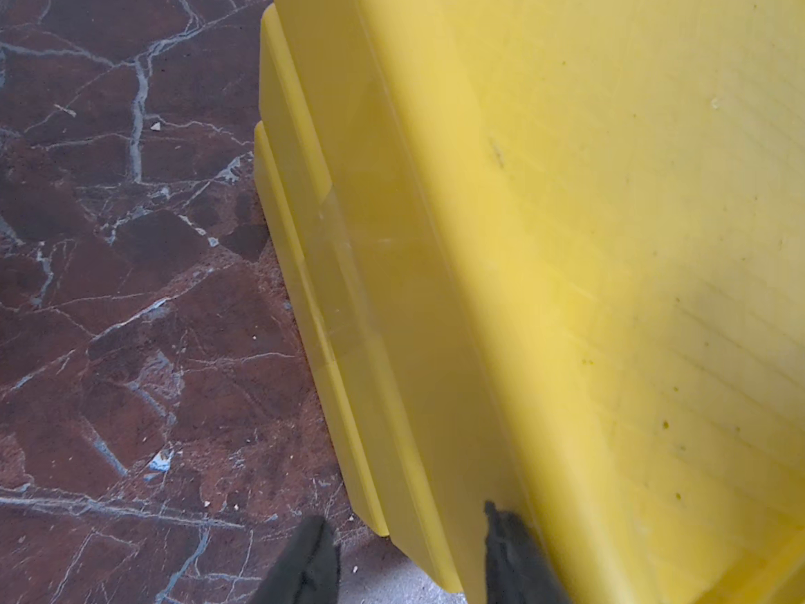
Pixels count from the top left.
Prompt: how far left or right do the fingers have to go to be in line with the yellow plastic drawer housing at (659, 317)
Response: right: 5.5 cm

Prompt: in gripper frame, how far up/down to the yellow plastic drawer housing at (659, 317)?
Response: up: 3.3 cm

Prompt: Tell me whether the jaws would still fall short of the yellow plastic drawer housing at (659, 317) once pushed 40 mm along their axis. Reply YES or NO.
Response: NO

